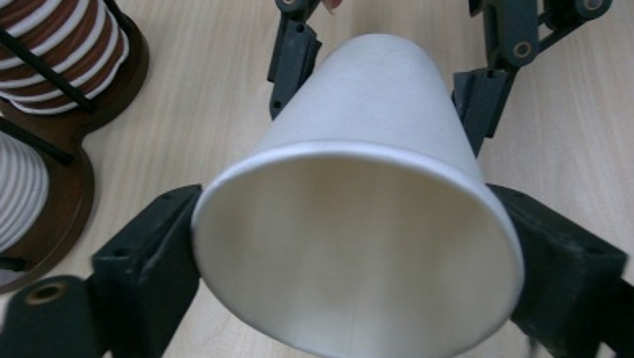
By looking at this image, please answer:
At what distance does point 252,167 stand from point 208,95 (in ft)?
0.61

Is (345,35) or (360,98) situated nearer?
(360,98)

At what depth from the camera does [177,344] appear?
0.599 ft

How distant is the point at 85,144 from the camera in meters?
0.23

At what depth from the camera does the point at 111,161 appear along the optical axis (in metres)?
0.23

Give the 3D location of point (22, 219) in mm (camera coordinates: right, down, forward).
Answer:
(-164, 23, 192)

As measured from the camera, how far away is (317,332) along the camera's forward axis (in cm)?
8.8

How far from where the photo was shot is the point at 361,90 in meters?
0.09

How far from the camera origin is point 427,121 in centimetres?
7.7

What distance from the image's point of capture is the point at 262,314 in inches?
3.43

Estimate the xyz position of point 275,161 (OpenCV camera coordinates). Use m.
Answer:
(-0.008, -0.003, 0.068)

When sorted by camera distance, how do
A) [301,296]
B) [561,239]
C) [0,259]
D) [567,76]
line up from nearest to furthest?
[561,239]
[301,296]
[0,259]
[567,76]

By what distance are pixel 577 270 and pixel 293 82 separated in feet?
0.32

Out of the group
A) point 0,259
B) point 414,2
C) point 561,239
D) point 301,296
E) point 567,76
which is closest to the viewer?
point 561,239

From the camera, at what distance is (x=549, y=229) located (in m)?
0.07

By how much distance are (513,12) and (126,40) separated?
23.4 centimetres

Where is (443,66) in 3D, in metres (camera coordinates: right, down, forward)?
(0.083, -0.074, 0.234)

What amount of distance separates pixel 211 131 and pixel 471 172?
0.19 metres

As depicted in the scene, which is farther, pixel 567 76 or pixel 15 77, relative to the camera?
pixel 567 76

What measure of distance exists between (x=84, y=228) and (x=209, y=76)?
0.12m

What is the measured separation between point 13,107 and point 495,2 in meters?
0.28

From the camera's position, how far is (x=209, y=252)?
0.265ft

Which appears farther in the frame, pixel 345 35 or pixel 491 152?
pixel 345 35
